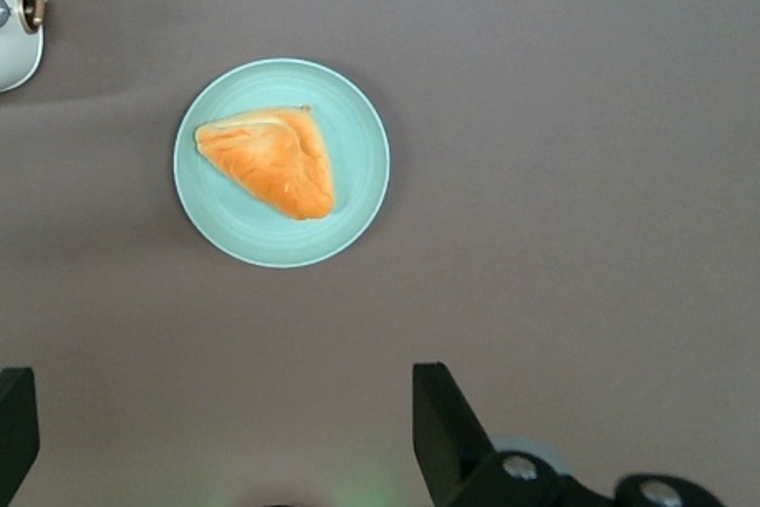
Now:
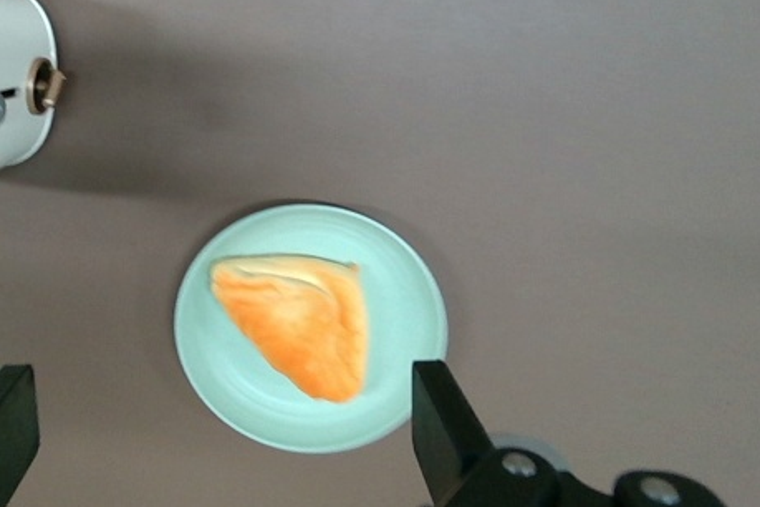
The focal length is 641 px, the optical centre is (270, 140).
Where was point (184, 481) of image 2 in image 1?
[213, 320]
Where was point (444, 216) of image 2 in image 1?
[368, 52]
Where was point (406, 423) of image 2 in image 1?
[378, 230]
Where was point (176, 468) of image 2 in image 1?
[204, 311]
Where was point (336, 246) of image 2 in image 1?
[289, 94]
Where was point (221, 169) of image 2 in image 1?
[185, 54]
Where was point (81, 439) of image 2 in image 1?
[123, 305]
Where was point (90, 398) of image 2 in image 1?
[122, 268]
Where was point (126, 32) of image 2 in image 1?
out of view
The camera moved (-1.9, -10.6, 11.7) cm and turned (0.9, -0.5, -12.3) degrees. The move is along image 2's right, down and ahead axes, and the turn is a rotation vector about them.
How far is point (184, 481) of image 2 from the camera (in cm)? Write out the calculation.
In image 1: (213, 320)
Lens distortion: small
Without the rotation = (213, 320) rotated by (-0.9, 0.5, 12.3) degrees = (180, 315)
Parallax in y = 315 − 481 = -166 px
Pixels from centre = 315 − 140 = 175 px
Depth = (focal length × move down − pixels from centre × move ahead) / parallax = (641 × (-10.6) − 175 × 11.7) / (-166) = (-6794.6 − 2047.5) / (-166) = -8842.1 / (-166) = 53.3 cm
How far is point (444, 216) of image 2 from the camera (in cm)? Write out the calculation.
In image 1: (368, 52)
Lens distortion: small
Without the rotation = (368, 52) rotated by (-0.9, 0.5, 12.3) degrees = (389, 86)
Parallax in y = 86 − 216 = -130 px
Pixels from centre = 86 − 140 = -54 px
Depth = (focal length × move down − pixels from centre × move ahead) / parallax = (641 × (-10.6) − (-54) × 11.7) / (-130) = (-6794.6 − (-631.8)) / (-130) = -6162.8 / (-130) = 47.4 cm
